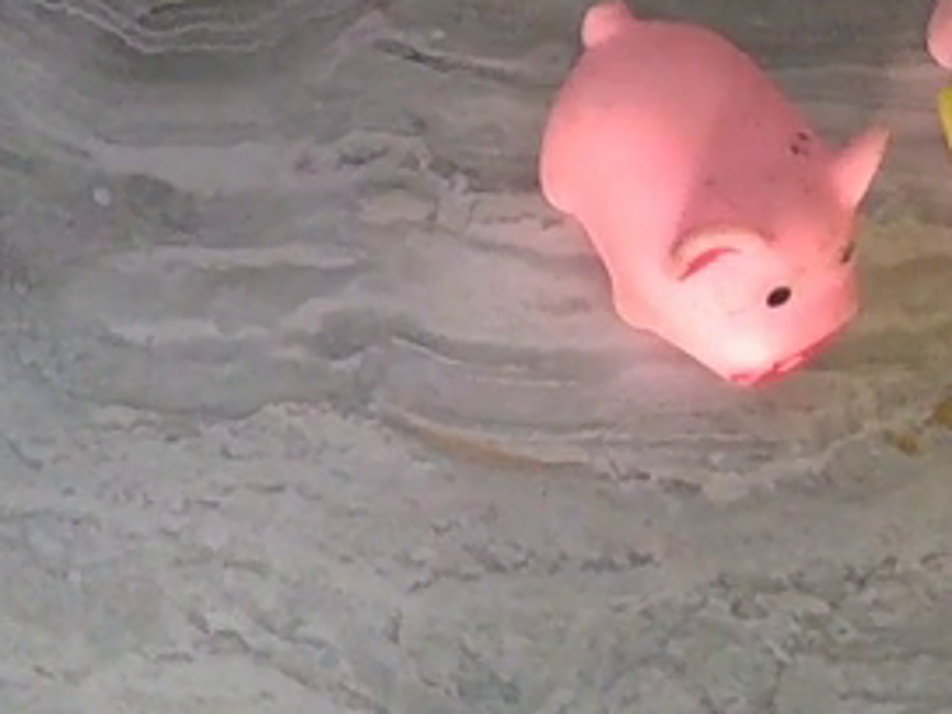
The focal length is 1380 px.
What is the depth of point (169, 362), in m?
0.17
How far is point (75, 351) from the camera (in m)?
0.17
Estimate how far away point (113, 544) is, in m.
0.17
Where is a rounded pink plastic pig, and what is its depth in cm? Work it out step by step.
Pixel: (701, 204)
Endpoints: (555, 109), (857, 286)
Size in the image = √((857 − 555)² + (286 − 109)²) = 350 px
Physical size ≈ 4.3 cm
Distance = focal length × physical size / size in the image = 1380 × 4.3 / 350 = 17.0 cm
